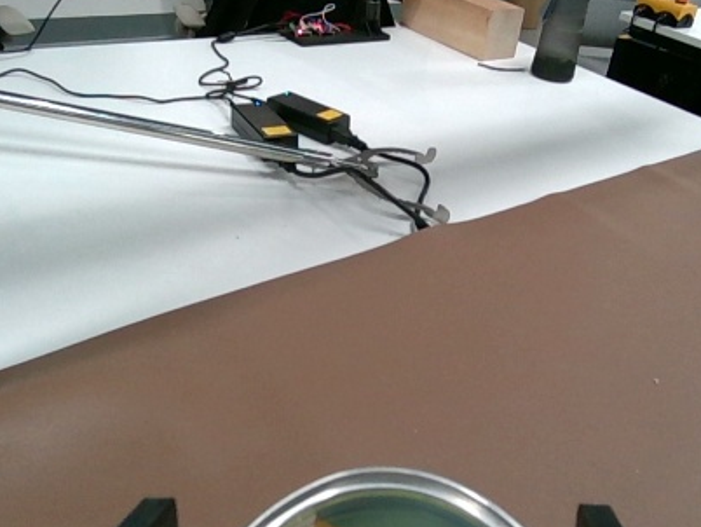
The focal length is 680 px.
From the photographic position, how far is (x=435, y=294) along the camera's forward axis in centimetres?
58.2

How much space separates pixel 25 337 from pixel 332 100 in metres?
0.58

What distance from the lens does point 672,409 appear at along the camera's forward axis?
0.48m

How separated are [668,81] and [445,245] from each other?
137.9 centimetres

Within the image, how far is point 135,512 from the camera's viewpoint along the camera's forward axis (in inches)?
5.73

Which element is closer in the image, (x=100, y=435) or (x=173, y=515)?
(x=173, y=515)

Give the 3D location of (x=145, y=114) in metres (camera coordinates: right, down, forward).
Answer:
(-0.248, -0.182, 0.861)

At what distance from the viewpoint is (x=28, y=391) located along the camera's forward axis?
447 mm

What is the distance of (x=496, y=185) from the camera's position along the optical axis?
0.79 metres

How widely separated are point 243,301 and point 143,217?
0.17 meters

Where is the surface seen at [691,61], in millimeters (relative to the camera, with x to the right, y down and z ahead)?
(867, -514, 1651)

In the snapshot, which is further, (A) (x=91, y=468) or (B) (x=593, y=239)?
(B) (x=593, y=239)

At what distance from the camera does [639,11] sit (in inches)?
67.43

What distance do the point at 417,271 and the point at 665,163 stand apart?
0.48 m

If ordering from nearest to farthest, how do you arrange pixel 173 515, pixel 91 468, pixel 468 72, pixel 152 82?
pixel 173 515, pixel 91 468, pixel 152 82, pixel 468 72

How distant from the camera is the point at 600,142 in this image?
95.2 centimetres

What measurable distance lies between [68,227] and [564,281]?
1.488 ft

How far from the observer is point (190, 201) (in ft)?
2.27

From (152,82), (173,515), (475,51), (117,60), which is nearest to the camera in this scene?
(173,515)

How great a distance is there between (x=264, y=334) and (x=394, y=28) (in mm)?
983

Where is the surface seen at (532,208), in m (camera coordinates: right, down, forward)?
(0.203, -0.061, 0.736)

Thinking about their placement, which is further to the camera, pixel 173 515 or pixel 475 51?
pixel 475 51

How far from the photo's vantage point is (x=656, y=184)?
82.8 cm
